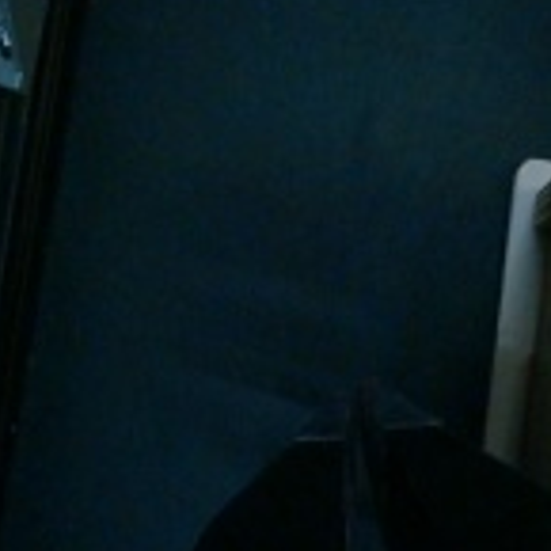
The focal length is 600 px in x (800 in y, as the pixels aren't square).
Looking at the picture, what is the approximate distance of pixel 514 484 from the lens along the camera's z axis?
0.087 m

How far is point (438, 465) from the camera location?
9.6 centimetres

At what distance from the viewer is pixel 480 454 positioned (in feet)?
0.321

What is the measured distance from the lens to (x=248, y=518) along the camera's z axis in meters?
0.087

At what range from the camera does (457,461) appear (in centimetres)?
9.6

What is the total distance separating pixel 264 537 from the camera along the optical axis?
0.269ft

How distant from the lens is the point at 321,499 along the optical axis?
0.091m

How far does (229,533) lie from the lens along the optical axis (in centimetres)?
8.4

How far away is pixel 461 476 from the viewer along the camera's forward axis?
0.298 feet
